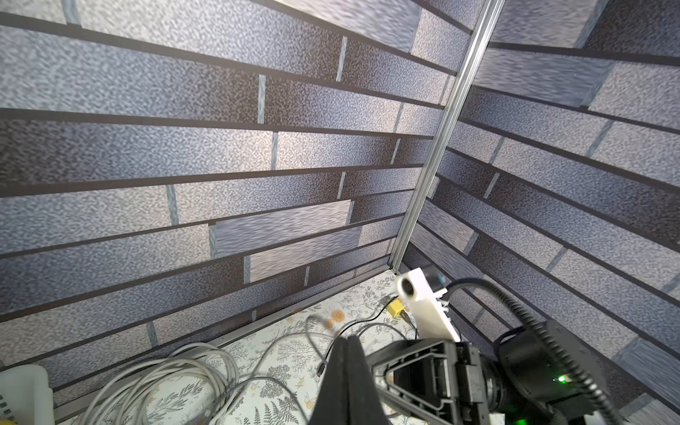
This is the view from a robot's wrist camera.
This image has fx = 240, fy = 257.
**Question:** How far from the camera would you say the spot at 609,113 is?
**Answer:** 0.472 metres.

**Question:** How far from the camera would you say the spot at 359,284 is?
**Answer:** 0.808 metres.

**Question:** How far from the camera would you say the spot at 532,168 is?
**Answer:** 0.582 metres.

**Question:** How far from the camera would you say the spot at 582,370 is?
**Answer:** 0.208 metres.

